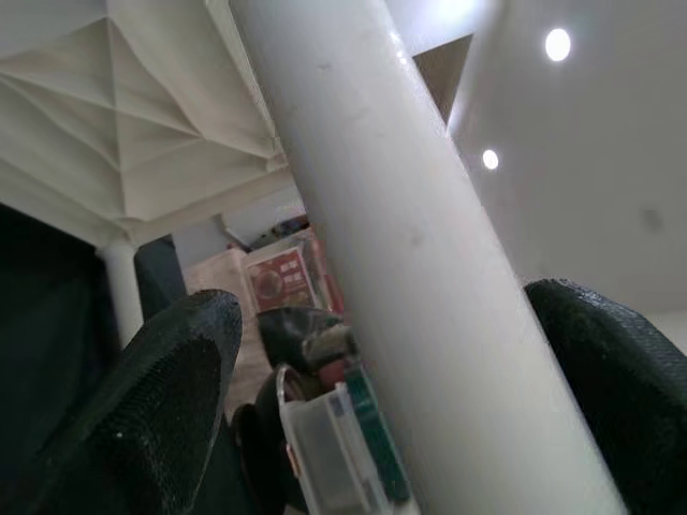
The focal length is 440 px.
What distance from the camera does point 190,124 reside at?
15.89 inches

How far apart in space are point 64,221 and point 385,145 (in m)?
0.564

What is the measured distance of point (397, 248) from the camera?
0.204 feet

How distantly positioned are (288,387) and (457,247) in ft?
3.384

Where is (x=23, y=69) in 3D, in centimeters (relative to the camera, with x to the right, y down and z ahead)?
(-22.3, -12.8, 30.7)

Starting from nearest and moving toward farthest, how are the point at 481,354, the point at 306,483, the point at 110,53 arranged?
the point at 481,354 < the point at 110,53 < the point at 306,483

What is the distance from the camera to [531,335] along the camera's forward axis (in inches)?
2.54

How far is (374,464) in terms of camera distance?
2.996ft

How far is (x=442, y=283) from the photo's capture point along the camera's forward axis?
0.061m

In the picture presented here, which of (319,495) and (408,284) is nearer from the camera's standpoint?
(408,284)

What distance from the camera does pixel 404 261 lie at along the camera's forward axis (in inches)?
2.44

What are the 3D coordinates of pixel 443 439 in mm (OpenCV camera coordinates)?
(14, 26, 60)

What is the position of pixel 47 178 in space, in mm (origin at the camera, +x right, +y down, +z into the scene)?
(-290, -72, 430)

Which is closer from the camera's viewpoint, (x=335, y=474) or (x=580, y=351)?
(x=580, y=351)

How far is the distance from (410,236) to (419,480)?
35 mm

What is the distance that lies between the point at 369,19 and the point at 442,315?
4.7 centimetres

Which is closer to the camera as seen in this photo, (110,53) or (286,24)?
(286,24)

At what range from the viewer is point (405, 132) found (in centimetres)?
6.5

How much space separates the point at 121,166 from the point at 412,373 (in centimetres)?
45.9

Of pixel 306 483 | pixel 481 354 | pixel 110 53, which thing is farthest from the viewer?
pixel 306 483

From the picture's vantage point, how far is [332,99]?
0.067 metres

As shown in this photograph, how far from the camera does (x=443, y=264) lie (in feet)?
0.203
